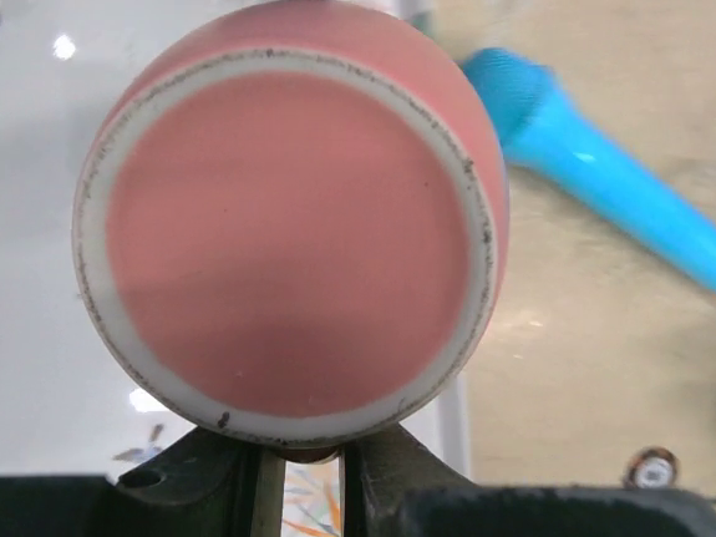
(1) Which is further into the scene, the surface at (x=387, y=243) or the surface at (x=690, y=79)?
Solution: the surface at (x=690, y=79)
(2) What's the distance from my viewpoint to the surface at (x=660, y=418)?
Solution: 0.364 metres
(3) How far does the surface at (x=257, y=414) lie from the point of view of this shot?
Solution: 0.087 metres
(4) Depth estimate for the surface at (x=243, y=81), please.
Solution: 0.072 metres
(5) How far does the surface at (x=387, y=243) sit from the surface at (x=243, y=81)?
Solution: 0.030 metres
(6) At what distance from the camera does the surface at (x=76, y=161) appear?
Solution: 0.245 metres
